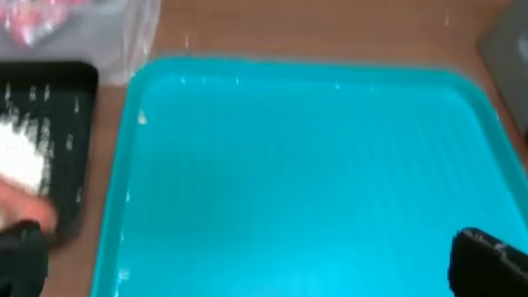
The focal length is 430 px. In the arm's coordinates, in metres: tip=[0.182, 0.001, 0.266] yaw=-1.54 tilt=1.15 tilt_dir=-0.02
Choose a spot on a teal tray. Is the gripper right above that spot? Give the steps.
Teal tray: at (308, 172)
Spot straight below the gripper: below the picture
Error right in the picture ≈ 0.090 m
Error up in the picture ≈ 0.174 m
Picture right, in the arm's axes = (cos(yaw), sin(yaw)) = (cos(-1.54), sin(-1.54)) = (0.031, -1.000)
Picture up, in the arm's axes = (-sin(yaw), cos(yaw)) = (1.000, 0.031)
Move = error right * picture right + error up * picture up = 0.090 * (0.031, -1.000) + 0.174 * (1.000, 0.031) = (0.177, -0.085) m
Target = tip + move = (0.182, 0.001) + (0.177, -0.085) = (0.359, -0.084) m
Distance to move = sqrt(0.177^2 + (-0.085)^2) = 0.196 m
Lined up (within 0.02 m)? 0.196 >= 0.02, so no
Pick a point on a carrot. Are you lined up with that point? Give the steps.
Carrot: at (24, 205)
Spot straight below the gripper: below the picture
Error right in the picture ≈ -0.154 m
Error up in the picture ≈ 0.110 m
Picture right, in the arm's axes = (cos(yaw), sin(yaw)) = (cos(-1.54), sin(-1.54)) = (0.031, -1.000)
Picture up, in the arm's axes = (-sin(yaw), cos(yaw)) = (1.000, 0.031)
Move = error right * picture right + error up * picture up = -0.154 * (0.031, -1.000) + 0.110 * (1.000, 0.031) = (0.105, 0.157) m
Target = tip + move = (0.182, 0.001) + (0.105, 0.157) = (0.287, 0.158) m
Distance to move = sqrt(0.105^2 + 0.157^2) = 0.189 m
Lined up (within 0.02 m)? 0.189 >= 0.02, so no
